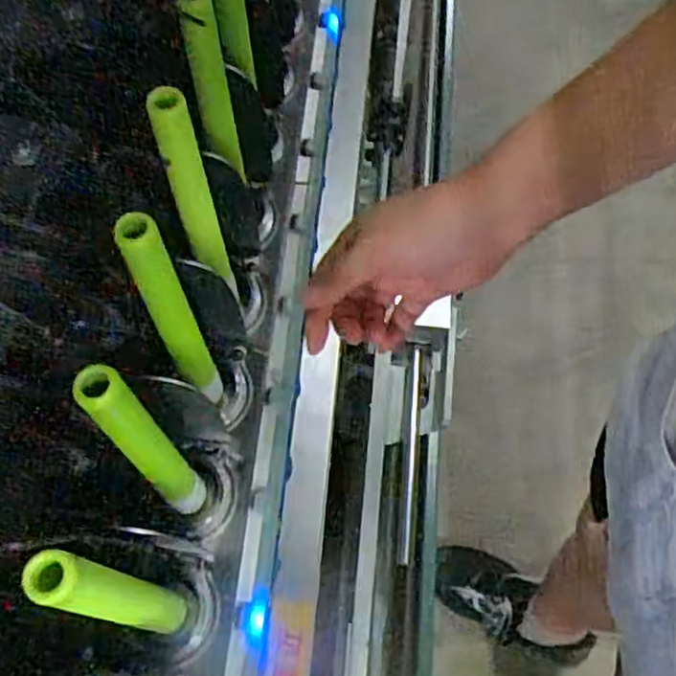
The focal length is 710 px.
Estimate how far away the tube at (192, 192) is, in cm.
39.5
